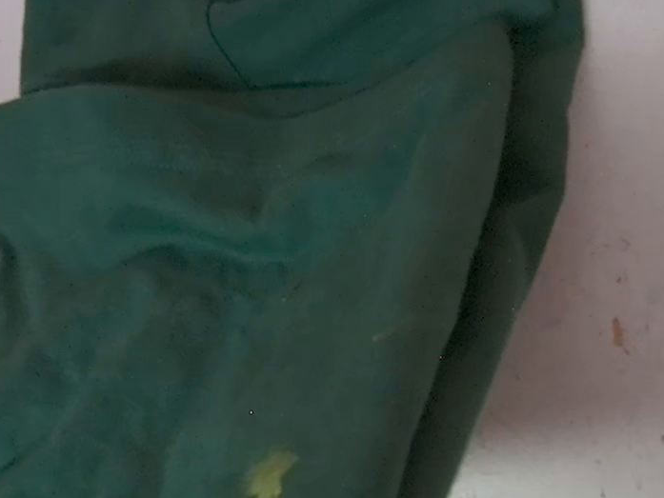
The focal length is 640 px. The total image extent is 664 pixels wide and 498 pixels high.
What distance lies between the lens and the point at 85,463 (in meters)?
0.17

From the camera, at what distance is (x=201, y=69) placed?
23.5 centimetres

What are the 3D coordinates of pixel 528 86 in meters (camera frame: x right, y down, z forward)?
(0.056, -0.042, 0.195)

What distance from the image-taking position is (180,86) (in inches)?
9.47

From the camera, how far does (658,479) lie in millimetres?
164

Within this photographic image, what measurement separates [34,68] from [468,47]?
0.625 ft

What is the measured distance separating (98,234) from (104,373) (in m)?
0.05

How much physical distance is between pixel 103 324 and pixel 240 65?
0.09 m

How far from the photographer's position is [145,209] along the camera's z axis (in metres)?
0.21

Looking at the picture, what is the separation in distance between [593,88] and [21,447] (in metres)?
0.19

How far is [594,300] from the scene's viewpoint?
0.18 metres

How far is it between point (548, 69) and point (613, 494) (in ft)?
0.37

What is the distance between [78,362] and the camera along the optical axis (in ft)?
0.64

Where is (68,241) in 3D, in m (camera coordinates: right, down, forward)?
(-0.093, -0.001, 0.224)

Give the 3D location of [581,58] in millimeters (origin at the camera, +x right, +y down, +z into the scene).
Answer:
(71, -49, 196)

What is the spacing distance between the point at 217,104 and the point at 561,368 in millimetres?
135

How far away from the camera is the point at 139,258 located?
8.26 inches

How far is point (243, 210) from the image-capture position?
196 mm

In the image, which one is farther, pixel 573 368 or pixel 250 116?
pixel 250 116
